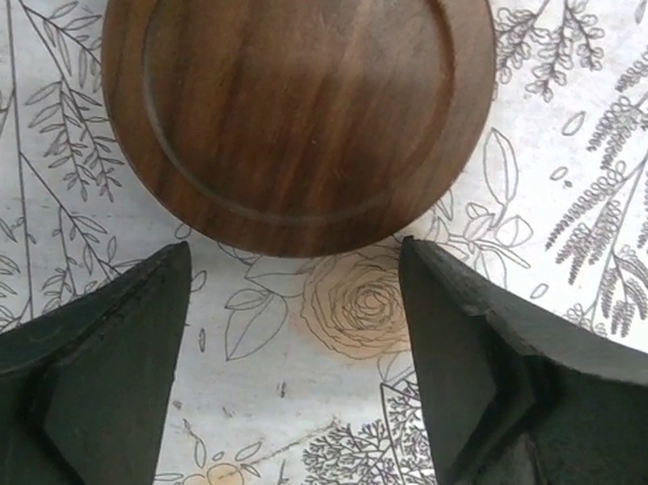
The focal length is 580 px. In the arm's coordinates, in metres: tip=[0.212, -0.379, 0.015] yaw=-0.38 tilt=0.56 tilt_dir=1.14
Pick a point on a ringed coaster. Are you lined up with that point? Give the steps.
Ringed coaster: pixel (300, 28)
Spot straight below the gripper: (297, 252)
Error right in the image ≈ 0.001 m
Error up in the image ≈ 0.056 m
Image right, in the arm's axes = (cos(yaw), sin(yaw)) = (cos(-0.38), sin(-0.38)) = (0.929, -0.371)
Image up, in the arm's axes = (-sin(yaw), cos(yaw)) = (0.371, 0.929)
Move = error right × image right + error up × image up = 0.001 × (0.929, -0.371) + 0.056 × (0.371, 0.929) = (0.022, 0.052) m
Goal = tip + move = (0.212, -0.379) + (0.022, 0.052) = (0.234, -0.327) m
Length of the move = √(0.022² + 0.052²) = 0.056 m
Lined up (within 0.02 m)? 0.056 ≥ 0.02, so no
